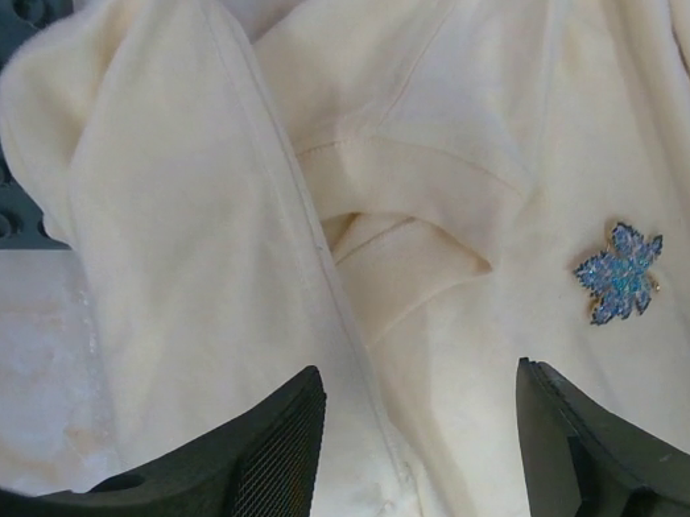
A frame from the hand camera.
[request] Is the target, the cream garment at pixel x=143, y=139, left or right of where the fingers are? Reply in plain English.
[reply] Aligning the TCP with the cream garment at pixel x=143, y=139 requires a shift to the left.
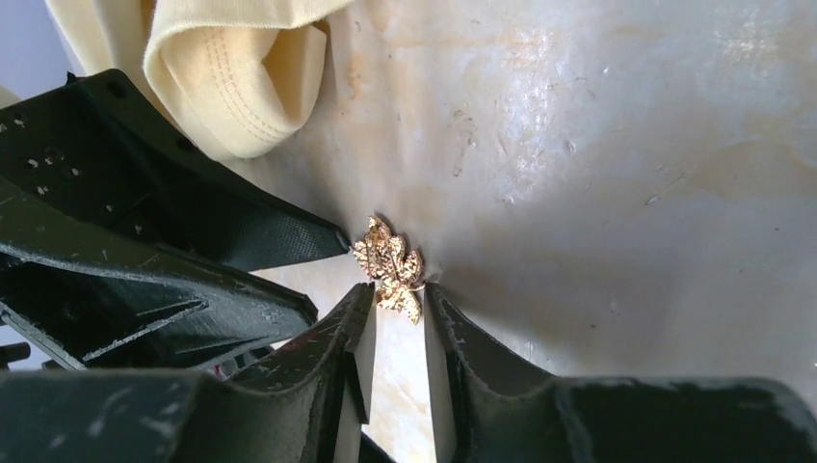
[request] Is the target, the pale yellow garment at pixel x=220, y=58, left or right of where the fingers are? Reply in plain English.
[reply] Aligning the TCP with the pale yellow garment at pixel x=220, y=58 requires a shift to the left.
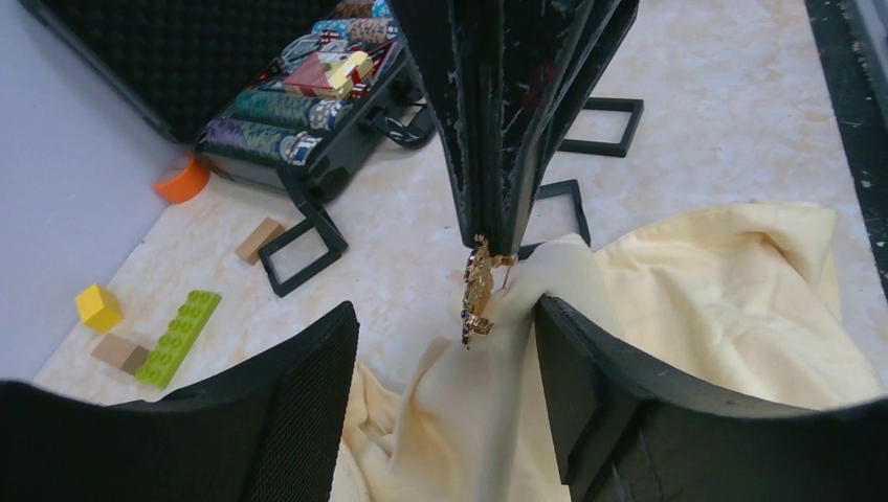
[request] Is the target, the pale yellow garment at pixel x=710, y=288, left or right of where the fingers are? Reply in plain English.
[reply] Aligning the TCP with the pale yellow garment at pixel x=710, y=288 requires a shift to the right.
